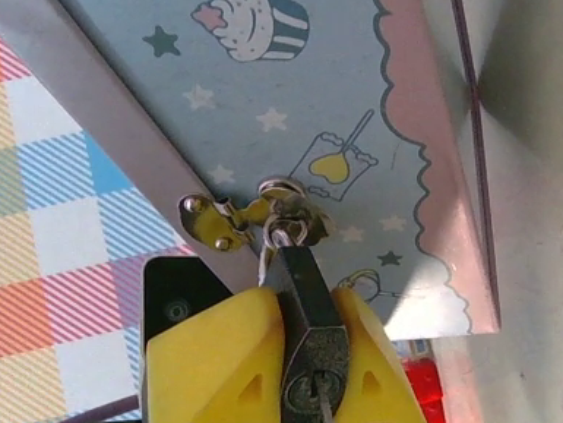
Compute the depth of the spot at 278,188 in camera coordinates.
Answer:
14.5 cm
From the camera, how far is the spot at 38,139?
Answer:
78.0 cm
So how far away from us is the spot at 429,147 in this picture?
Answer:
14.0 cm
What is the depth value of the spot at 562,87?
Answer:
17.8 cm
